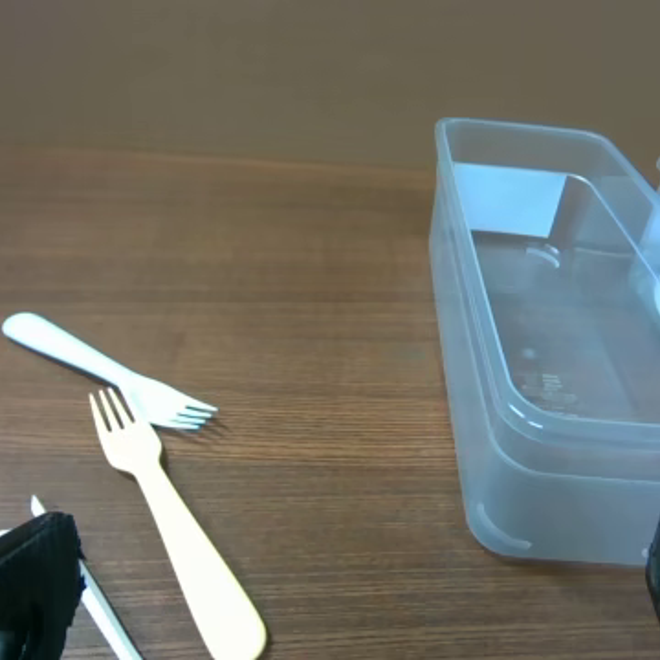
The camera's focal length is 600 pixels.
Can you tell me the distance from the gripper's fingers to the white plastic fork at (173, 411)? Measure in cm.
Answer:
~24.7 centimetres
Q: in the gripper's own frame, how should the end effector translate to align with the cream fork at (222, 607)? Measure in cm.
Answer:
5.8 centimetres left / 13.4 centimetres down
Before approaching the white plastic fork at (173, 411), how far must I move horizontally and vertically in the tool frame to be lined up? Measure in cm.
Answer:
10.4 centimetres left / 10.7 centimetres down
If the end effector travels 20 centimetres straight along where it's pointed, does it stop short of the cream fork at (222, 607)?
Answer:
No
